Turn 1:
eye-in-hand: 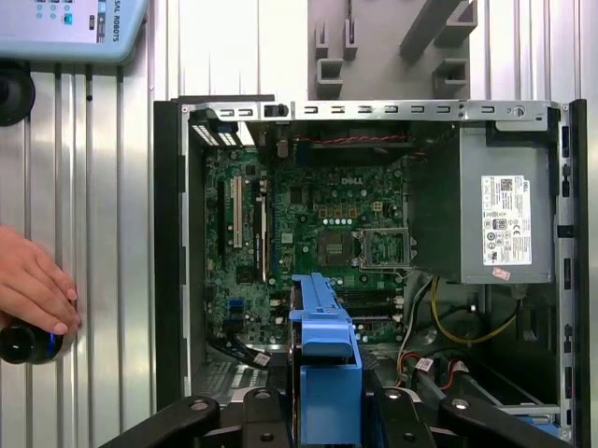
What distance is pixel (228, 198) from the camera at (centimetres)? That's 45.9 centimeters.
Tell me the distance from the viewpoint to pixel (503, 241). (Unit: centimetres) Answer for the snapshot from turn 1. 32.0 centimeters or so.
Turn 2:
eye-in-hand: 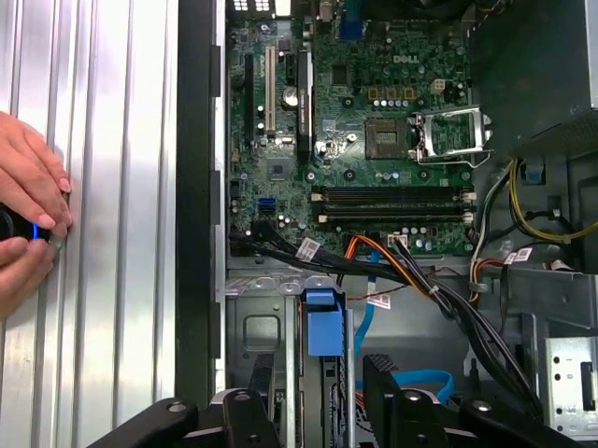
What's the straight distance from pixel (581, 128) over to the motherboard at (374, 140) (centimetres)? It's about 17.0 centimeters.
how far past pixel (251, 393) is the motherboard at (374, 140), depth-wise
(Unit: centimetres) Depth difference is 26.8 centimeters.
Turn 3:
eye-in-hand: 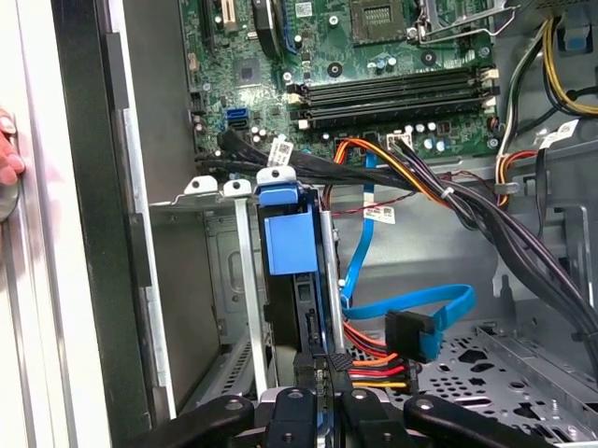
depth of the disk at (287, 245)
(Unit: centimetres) I'd estimate 16.7 centimeters.
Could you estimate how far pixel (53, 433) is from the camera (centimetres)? Maybe 34.8 centimeters.
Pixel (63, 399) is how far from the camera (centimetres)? 34.6 centimeters or so.
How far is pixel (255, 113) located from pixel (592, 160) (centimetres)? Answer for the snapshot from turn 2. I'd say 33.8 centimeters.
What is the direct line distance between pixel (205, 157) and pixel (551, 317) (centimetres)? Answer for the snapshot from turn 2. Best guess: 26.5 centimeters.
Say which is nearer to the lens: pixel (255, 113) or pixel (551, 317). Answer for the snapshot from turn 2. That's pixel (551, 317).
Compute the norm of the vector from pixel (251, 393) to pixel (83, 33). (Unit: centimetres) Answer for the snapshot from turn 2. About 44.8 centimeters.
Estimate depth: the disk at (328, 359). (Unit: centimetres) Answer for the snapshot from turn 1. 13.0 centimeters from the camera.
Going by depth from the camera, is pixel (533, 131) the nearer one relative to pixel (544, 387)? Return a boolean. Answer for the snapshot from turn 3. False
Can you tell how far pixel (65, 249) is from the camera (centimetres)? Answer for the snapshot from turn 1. 47.7 centimeters, roughly.
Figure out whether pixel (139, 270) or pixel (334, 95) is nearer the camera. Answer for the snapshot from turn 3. Should be pixel (139, 270).
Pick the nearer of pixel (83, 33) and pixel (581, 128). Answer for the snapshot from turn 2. Pixel (581, 128) is closest.
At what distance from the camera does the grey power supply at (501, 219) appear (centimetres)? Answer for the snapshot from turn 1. 32.0 centimeters, roughly.
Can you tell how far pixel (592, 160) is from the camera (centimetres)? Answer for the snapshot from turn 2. Approximately 36.2 centimeters.
